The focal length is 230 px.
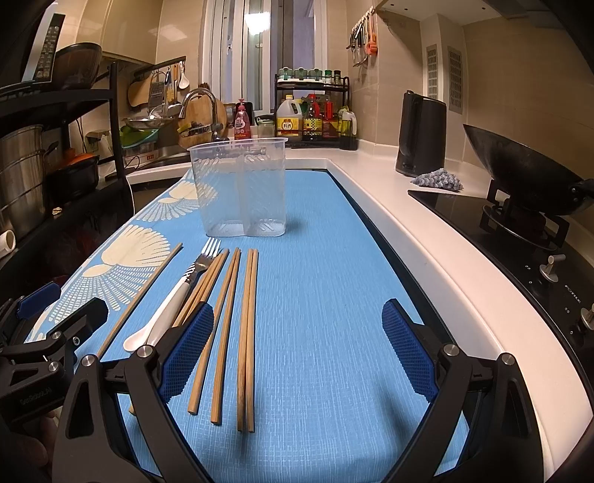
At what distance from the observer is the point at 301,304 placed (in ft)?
0.795

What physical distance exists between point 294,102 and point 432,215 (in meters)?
1.009

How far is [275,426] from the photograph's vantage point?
0.416 feet

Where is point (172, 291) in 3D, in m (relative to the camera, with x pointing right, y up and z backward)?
(-0.152, -0.061, -0.246)

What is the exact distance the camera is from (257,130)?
120.0cm

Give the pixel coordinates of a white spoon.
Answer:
[155,320]

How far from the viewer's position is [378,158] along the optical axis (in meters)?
0.859

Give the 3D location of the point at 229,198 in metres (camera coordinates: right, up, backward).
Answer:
(-0.107, 0.068, -0.350)

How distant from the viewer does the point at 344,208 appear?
1.599ft

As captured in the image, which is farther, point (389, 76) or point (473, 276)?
point (389, 76)

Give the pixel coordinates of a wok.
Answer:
[521, 178]

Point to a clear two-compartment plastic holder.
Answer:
[241, 193]

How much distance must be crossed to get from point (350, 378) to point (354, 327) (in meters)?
0.058

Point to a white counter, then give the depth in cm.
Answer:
(427,238), 26.1 cm

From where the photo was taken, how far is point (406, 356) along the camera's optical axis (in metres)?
0.079

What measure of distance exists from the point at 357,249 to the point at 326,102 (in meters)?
1.034

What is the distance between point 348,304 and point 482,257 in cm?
18.7

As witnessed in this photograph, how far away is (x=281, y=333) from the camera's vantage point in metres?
0.208

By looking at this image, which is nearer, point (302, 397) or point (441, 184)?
point (302, 397)

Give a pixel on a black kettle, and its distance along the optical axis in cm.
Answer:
[420, 137], 51.3 cm

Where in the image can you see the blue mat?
[327,335]

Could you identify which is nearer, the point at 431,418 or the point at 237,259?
the point at 431,418

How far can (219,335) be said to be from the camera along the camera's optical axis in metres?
0.200
